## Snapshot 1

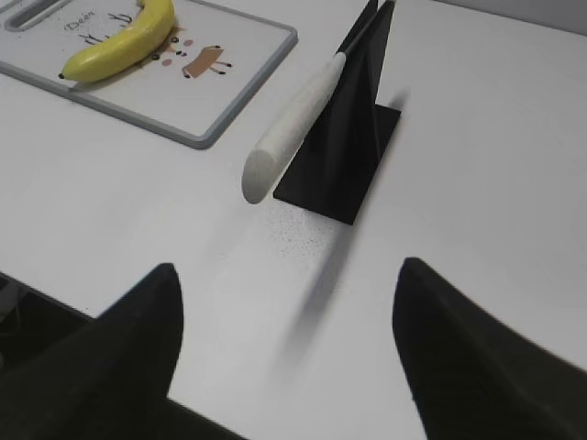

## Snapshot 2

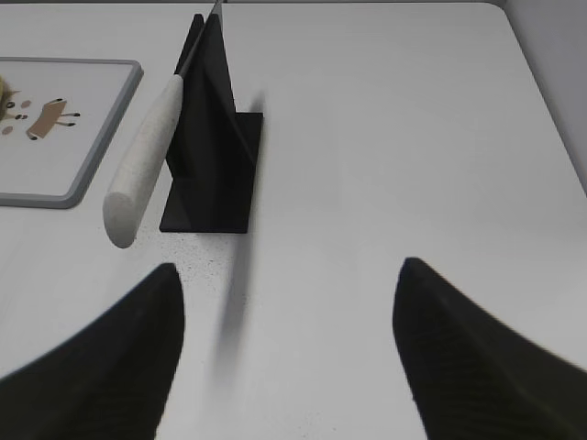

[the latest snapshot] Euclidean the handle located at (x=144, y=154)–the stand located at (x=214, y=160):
0.14 meters
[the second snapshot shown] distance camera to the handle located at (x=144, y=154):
0.25 meters
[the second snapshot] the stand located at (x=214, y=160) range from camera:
0.39 meters
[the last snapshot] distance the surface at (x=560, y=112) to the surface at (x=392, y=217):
0.23 meters
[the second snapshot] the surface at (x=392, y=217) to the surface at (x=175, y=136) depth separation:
0.09 meters
